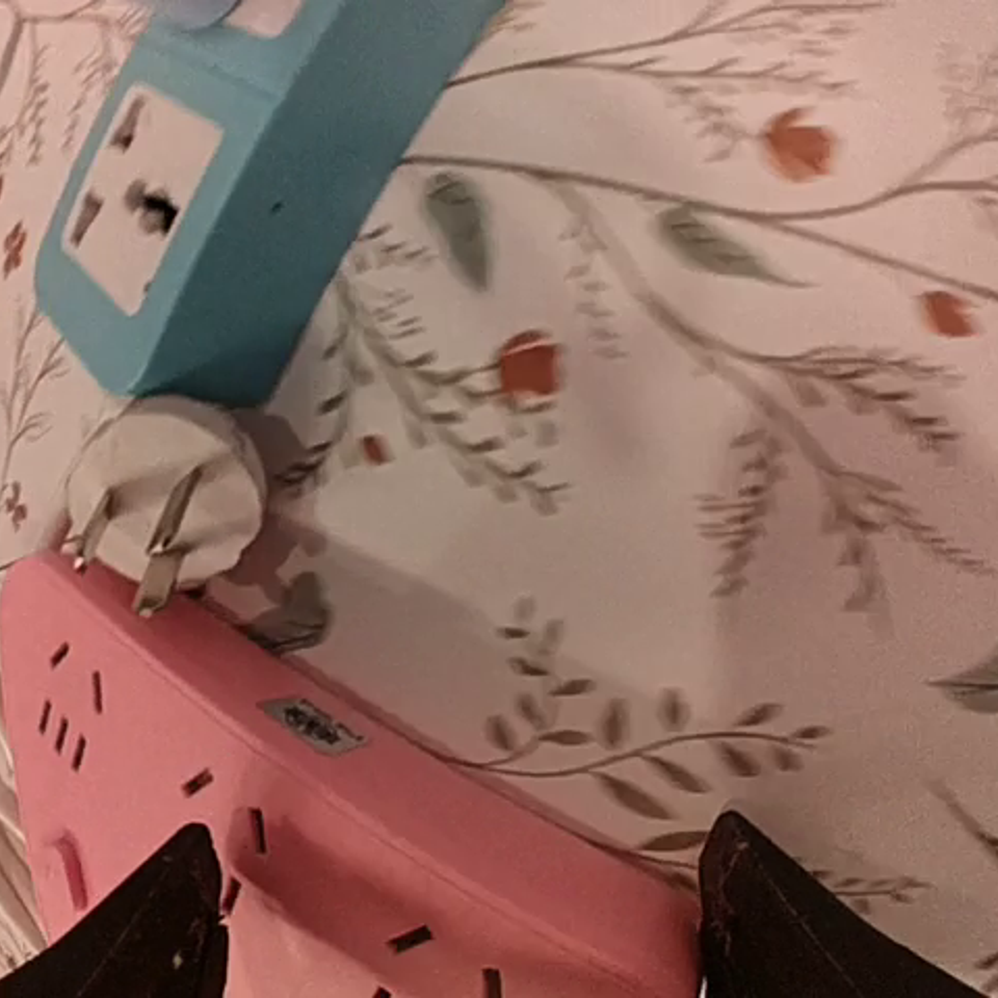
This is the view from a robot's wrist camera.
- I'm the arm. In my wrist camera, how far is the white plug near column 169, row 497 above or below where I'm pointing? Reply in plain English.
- Just 3.9 cm up.
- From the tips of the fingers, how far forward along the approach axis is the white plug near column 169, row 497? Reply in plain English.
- 4.0 cm or so.
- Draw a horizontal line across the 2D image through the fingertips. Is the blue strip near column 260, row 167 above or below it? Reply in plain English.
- In the 2D image, the blue strip near column 260, row 167 is above the fingertips.
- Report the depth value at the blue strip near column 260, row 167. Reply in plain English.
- I'd estimate 9.8 cm.
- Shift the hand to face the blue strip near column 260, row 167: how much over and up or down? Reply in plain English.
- Move the gripper 3.0 cm left and 9.1 cm up.
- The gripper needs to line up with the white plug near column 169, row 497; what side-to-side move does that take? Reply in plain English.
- Roughly 4.8 cm left.
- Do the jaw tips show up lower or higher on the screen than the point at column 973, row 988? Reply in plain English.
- The jaw tips are higher in the picture.
